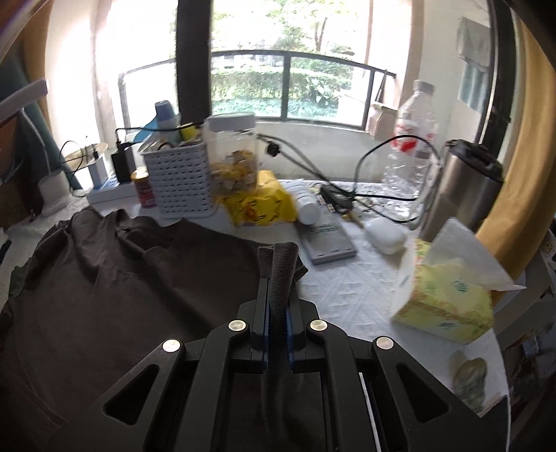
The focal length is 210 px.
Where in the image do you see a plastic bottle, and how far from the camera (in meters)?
[413, 143], 0.247 meters

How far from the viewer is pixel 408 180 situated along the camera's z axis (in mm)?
296

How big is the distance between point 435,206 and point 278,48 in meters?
1.850

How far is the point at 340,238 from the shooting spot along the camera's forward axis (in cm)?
27.1

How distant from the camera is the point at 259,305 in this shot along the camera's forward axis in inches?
3.65

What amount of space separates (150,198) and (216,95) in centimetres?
167.5

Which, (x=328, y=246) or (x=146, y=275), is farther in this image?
(x=328, y=246)

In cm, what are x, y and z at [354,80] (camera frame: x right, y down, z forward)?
(71.9, -132.0, 151.1)

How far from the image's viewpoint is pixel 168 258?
0.222 meters

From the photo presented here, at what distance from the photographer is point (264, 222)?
0.289m

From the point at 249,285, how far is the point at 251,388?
0.342 ft

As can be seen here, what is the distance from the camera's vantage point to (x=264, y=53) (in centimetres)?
133.5

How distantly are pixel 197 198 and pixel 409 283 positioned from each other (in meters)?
0.287

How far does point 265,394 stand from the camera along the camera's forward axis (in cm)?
12.4

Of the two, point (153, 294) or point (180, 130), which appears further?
point (180, 130)

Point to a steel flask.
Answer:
(465, 184)

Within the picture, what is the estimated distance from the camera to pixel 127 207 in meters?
0.336

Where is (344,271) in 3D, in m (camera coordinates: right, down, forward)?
(0.081, 0.052, 0.240)

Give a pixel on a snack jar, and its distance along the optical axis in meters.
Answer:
(232, 160), 0.271 meters

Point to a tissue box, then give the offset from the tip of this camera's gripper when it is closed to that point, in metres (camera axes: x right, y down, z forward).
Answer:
[448, 299], offset (0.158, 0.030, 0.012)
